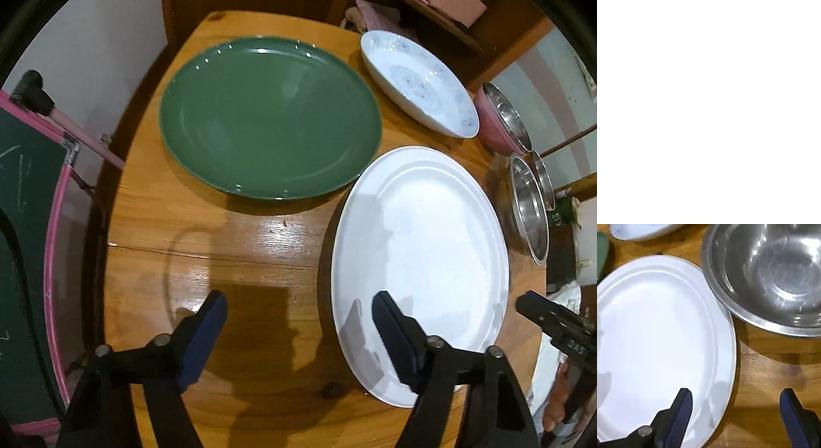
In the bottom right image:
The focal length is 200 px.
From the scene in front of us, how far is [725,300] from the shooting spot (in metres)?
0.14

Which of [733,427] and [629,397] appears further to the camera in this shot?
[629,397]

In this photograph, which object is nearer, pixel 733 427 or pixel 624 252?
pixel 733 427

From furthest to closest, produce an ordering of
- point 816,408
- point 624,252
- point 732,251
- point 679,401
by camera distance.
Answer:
point 624,252 > point 732,251 > point 816,408 > point 679,401

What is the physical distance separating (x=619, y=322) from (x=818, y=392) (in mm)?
227

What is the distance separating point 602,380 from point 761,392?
0.609 feet

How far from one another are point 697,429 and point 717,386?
41mm

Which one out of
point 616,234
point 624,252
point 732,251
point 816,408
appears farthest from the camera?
point 624,252

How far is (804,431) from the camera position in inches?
2.64

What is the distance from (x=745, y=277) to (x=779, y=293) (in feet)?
0.12

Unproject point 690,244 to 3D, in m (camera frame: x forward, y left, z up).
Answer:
(0.225, 0.025, 0.113)

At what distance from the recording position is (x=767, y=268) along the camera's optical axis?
0.18 m

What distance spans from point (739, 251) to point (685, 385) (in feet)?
0.45

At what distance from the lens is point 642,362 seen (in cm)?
20.2

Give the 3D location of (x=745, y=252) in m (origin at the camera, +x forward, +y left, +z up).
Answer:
(0.177, -0.034, 0.081)

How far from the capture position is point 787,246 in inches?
6.75

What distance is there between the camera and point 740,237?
17.1cm

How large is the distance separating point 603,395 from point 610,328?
0.08 m

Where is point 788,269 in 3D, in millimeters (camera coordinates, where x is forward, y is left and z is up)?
(173, -76, 66)

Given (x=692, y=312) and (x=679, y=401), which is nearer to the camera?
(x=679, y=401)

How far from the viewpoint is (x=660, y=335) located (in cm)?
20.2

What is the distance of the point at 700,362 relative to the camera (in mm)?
176

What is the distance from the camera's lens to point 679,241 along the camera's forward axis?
0.23 m
